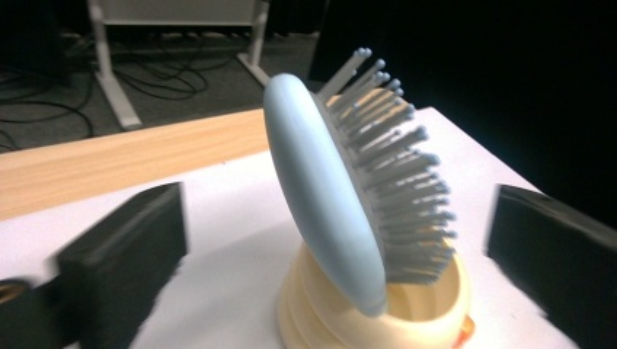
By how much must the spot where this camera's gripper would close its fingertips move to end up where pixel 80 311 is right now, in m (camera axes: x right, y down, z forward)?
(-0.049, 0.016, -0.059)

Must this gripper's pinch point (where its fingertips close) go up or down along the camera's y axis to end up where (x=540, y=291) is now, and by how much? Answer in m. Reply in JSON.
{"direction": "down", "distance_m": 0.020}

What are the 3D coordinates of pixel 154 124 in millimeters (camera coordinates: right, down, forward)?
(-627, -206, 1285)

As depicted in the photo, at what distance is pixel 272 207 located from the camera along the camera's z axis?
304 mm

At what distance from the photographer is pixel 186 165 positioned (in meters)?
0.34

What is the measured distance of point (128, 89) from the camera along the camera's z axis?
54.61 inches

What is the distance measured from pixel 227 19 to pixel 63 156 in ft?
4.81

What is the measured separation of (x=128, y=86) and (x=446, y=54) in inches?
51.94

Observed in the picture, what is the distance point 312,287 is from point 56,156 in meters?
0.29

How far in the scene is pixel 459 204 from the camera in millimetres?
389

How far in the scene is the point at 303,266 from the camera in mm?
173

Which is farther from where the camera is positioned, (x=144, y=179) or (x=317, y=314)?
(x=144, y=179)

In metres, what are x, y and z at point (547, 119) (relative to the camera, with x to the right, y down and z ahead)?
(0.580, -0.133, 0.759)

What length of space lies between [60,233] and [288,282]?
17.5 cm

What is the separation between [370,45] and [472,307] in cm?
134.4

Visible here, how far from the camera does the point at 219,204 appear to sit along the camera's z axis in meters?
0.29

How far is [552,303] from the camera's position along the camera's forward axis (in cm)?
7.2

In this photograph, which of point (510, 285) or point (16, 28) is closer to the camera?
point (510, 285)

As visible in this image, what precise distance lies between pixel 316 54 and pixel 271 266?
145.3 centimetres

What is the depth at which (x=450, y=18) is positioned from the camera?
1081mm

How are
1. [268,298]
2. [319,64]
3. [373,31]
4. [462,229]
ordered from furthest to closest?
[319,64]
[373,31]
[462,229]
[268,298]

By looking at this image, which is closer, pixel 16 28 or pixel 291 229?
pixel 291 229

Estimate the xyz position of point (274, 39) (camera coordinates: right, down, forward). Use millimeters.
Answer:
(-232, -909, 2126)

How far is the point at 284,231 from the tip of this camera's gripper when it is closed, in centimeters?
18.3

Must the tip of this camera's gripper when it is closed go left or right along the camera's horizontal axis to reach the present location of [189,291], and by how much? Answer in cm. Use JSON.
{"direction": "left", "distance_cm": 9.6}

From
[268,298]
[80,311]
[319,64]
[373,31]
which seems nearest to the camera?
[80,311]

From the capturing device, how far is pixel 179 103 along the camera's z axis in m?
1.42
